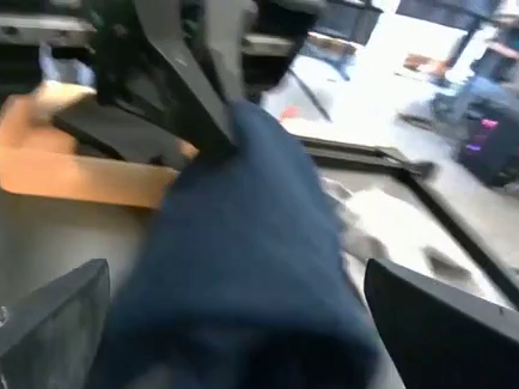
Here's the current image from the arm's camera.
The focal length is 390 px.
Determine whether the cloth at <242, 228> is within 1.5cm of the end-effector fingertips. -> nope
